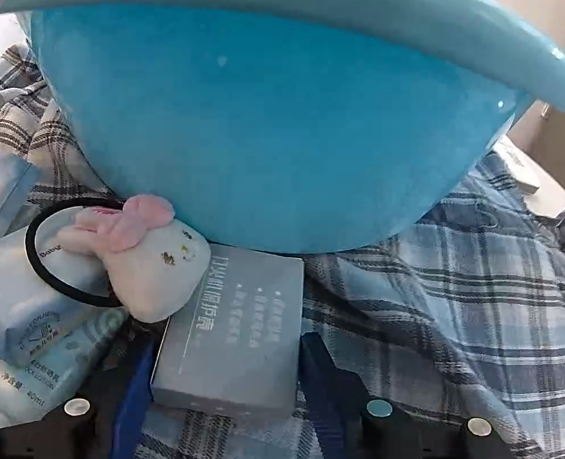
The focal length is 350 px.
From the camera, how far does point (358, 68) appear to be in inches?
2.57

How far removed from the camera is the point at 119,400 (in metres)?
0.072

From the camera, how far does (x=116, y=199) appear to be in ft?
0.462

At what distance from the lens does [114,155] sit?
0.110 meters

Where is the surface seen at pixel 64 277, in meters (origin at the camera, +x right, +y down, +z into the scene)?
(-0.069, 0.015, 0.095)

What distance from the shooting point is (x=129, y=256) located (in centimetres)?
9.6

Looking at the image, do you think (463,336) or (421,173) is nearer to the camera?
(421,173)

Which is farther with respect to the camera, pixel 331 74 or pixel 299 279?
pixel 299 279

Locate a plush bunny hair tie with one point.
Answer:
(142,258)

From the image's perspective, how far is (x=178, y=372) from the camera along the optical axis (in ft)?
0.323

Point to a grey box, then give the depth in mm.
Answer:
(234,344), 109 mm

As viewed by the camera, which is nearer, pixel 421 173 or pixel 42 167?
pixel 421 173

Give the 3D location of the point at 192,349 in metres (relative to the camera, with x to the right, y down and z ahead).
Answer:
(-0.028, 0.038, 0.104)

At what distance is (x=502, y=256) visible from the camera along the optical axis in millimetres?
179

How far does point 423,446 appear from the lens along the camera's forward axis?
2.63 inches

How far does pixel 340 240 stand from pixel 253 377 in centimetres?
6.4

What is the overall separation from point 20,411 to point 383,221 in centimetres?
14.6

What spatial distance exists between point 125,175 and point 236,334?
0.230 feet

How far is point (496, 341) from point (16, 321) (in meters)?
0.208
